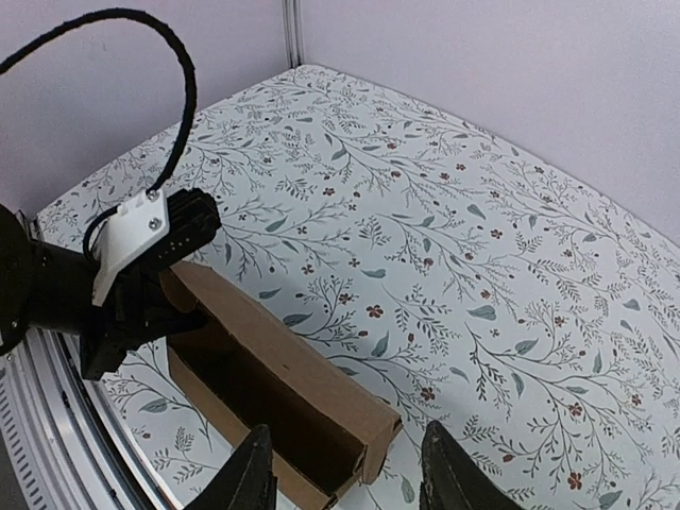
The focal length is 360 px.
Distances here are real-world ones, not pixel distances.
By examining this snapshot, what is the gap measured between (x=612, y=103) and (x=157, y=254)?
605mm

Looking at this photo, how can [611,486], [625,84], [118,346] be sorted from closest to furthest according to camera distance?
[118,346] < [611,486] < [625,84]

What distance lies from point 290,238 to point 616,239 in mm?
479

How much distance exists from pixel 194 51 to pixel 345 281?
1.966ft

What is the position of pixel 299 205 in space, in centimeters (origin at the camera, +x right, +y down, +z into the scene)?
(-5.7, -6.4, 48.5)

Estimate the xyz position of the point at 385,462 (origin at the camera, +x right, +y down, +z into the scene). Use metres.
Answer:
(0.038, 0.184, 0.281)

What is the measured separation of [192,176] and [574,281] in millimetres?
574

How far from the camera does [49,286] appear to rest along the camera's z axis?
16.8 cm

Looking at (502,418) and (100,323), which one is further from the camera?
(502,418)

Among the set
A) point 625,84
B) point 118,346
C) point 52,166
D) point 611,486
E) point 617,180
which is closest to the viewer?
point 118,346

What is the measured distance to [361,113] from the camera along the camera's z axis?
64.4 centimetres

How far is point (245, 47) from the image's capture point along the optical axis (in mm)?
728

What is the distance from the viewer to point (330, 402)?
209 mm

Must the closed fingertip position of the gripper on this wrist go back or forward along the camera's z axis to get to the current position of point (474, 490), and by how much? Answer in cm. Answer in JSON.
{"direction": "back", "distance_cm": 3.5}

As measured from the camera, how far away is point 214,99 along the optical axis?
2.428 ft

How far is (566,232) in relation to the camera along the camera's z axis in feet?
1.471

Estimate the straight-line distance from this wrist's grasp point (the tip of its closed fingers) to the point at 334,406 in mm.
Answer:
121

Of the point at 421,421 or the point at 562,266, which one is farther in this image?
the point at 562,266

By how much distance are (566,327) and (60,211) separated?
783 mm

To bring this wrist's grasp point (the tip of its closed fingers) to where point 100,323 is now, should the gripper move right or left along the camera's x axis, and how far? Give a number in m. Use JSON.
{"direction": "left", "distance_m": 0.150}

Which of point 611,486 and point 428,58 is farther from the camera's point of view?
point 428,58

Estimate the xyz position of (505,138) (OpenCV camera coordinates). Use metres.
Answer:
(0.299, -0.209, 0.595)

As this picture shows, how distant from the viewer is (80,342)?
0.660 ft

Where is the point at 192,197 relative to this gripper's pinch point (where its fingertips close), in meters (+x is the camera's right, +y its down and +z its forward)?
(-0.086, -0.085, 0.101)

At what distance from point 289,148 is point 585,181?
20.11 inches

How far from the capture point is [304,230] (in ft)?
1.497

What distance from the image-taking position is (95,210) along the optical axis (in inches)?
19.56
